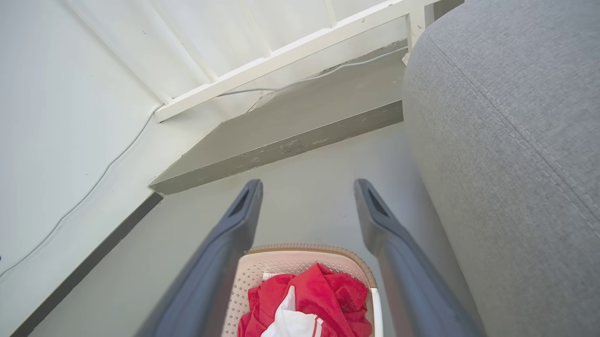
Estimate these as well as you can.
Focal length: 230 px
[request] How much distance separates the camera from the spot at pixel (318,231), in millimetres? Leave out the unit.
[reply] 531
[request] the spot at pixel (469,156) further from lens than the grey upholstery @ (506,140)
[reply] yes
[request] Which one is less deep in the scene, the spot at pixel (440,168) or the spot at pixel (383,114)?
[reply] spot at pixel (440,168)
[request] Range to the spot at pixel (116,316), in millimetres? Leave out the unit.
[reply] 620
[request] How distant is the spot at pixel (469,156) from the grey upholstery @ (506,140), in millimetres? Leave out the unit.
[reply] 37
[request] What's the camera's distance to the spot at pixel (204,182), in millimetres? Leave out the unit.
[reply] 840
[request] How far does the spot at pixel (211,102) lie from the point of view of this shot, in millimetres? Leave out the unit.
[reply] 894
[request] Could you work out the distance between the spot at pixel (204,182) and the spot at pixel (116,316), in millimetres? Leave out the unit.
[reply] 459
